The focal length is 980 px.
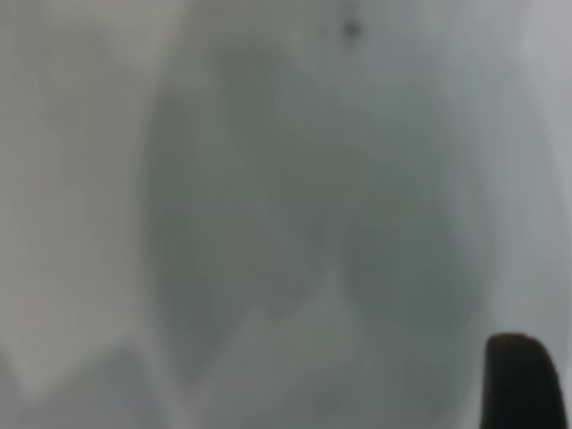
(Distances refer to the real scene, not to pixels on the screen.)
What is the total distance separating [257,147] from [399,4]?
81 millimetres

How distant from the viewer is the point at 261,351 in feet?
0.719

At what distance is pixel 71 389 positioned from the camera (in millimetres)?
180

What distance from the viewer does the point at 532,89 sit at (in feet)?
1.137

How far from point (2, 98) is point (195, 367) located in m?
0.066

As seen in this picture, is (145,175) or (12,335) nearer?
(12,335)

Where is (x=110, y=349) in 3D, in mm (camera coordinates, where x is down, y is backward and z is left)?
(25, -187, 32)

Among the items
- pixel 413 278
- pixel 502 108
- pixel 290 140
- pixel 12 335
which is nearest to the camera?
pixel 12 335

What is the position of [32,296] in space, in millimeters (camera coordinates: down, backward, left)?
(14, -175, 43)

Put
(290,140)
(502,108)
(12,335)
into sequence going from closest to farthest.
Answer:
(12,335) < (290,140) < (502,108)

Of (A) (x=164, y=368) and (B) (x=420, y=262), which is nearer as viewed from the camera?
(A) (x=164, y=368)

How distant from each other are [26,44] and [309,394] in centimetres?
10.2

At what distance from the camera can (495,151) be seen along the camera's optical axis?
1.045 feet

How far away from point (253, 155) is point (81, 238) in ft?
0.172

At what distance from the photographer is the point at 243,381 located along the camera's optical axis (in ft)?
0.702

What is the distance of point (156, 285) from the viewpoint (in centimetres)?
19.7

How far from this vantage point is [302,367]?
230 mm

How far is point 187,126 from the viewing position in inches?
8.22

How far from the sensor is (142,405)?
19.2 cm

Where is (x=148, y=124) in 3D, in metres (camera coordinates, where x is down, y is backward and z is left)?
(-0.018, -0.200, 0.027)

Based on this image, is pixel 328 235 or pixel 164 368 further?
pixel 328 235

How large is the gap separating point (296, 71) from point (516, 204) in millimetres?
119

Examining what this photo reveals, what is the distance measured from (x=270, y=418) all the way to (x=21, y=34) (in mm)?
97
